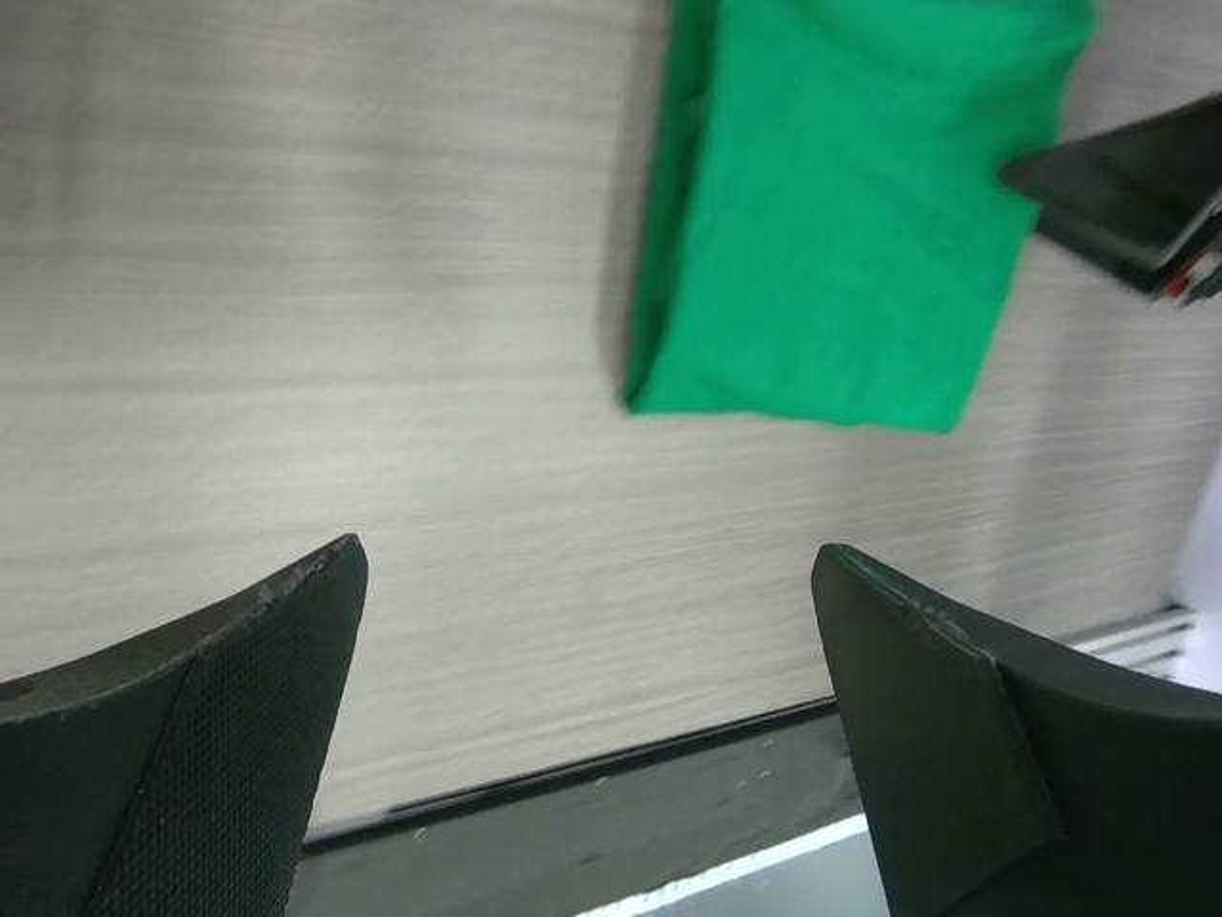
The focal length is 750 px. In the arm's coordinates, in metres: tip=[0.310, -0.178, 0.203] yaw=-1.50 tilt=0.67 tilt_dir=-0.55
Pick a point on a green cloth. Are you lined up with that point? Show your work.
Green cloth: pixel (833, 228)
Where the gripper would land, going straight down: (405, 365)
Gap right in the picture ≈ 0.189 m
Gap up in the picture ≈ 0.054 m
Picture right, in the arm's axes = (cos(yaw), sin(yaw)) = (cos(-1.50), sin(-1.50)) = (0.071, -0.997)
Picture up, in the arm's axes = (-sin(yaw), cos(yaw)) = (0.997, 0.071)
Move = gap right · picture right + gap up · picture up = 0.189 · (0.071, -0.997) + 0.054 · (0.997, 0.071) = (0.067, -0.185) m
New position = tip + move = (0.310, -0.178) + (0.067, -0.185) = (0.377, -0.363) m
Distance to move = √(0.067² + (-0.185)²) = 0.197 m
Lined up (within 0.02 m)? 0.197 ≥ 0.02, so no
